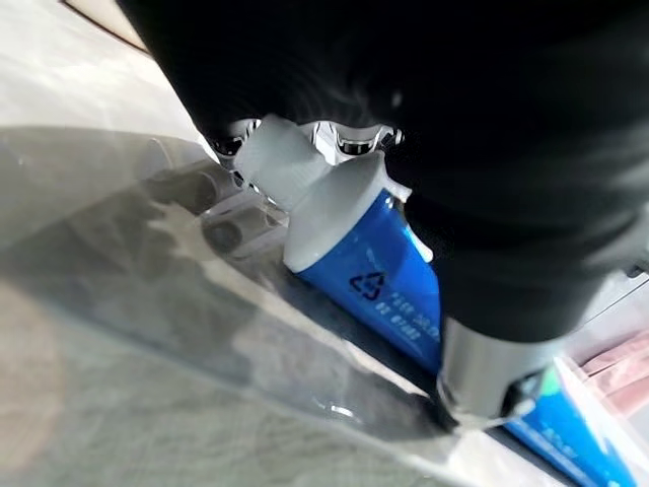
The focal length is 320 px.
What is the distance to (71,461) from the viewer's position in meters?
0.06

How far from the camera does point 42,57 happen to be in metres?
0.11

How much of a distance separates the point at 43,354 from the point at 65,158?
0.177ft

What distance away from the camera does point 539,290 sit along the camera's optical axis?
0.07 m

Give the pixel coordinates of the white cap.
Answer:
(273,153)

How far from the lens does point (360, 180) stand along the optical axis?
10.7cm

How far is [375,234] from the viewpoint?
4.40 inches

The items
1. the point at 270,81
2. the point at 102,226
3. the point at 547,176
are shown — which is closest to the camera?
the point at 547,176

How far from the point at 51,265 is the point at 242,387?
0.06 m

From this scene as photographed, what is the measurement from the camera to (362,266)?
0.12 meters

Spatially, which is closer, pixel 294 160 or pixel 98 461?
pixel 98 461

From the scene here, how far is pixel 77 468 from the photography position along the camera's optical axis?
0.204 feet

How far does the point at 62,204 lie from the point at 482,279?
0.364 ft

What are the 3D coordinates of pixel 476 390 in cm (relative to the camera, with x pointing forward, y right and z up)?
(10.5, 4.8, -4.2)

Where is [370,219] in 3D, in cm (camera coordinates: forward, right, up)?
(10.9, 1.4, 1.5)

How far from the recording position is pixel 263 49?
6.1 cm

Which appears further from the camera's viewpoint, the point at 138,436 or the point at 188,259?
the point at 188,259

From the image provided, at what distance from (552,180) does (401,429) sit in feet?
0.36
